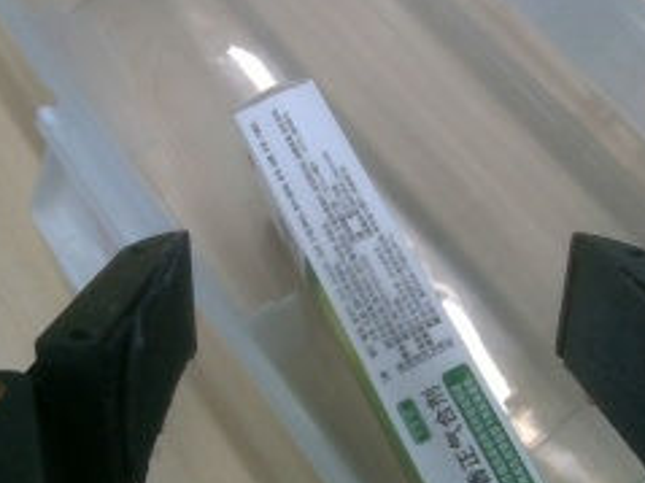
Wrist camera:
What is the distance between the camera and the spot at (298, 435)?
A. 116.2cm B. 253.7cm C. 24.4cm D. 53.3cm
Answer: C
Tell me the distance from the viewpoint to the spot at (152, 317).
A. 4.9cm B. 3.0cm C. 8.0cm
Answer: C
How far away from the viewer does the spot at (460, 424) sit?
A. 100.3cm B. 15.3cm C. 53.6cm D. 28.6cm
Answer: B
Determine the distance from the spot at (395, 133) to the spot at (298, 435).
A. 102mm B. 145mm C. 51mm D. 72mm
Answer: B
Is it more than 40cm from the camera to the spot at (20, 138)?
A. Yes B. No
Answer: B
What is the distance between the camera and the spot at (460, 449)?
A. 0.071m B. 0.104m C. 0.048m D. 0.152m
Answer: D
